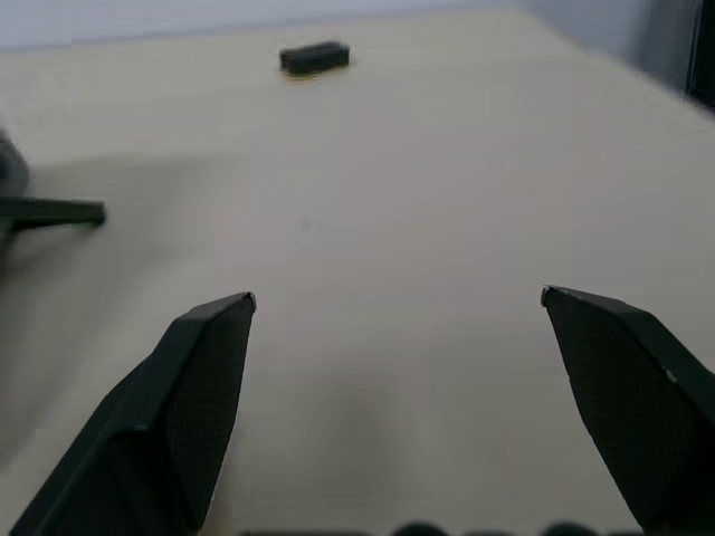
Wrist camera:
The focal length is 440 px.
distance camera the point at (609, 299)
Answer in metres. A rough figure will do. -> Looks like 0.09 m.
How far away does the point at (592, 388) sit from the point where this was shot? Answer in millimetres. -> Depth: 83 mm.
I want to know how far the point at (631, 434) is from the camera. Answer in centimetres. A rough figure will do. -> The point at (631, 434) sits about 7 cm away.
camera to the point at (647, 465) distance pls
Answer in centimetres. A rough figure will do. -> It's about 7 cm away.
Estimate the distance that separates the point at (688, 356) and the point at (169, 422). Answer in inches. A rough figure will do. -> approx 3 in
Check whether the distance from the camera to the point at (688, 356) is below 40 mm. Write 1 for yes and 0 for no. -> 0
